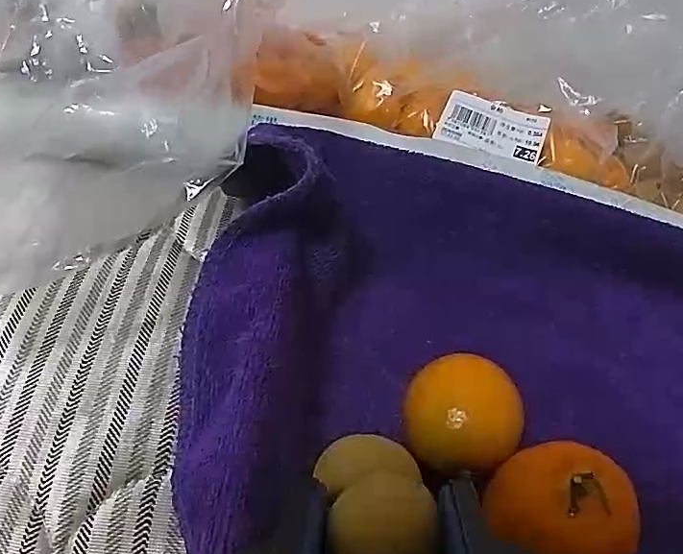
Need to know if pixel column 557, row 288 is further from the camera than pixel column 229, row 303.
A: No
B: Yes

B

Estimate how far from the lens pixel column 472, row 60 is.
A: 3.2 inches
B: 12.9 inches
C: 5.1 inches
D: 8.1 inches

B

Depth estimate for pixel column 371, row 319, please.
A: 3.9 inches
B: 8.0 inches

B

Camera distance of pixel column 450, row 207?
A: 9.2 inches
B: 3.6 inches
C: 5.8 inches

A

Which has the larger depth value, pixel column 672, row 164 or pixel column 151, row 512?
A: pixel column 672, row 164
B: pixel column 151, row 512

A

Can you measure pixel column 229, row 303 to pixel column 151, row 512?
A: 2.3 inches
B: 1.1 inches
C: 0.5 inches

A

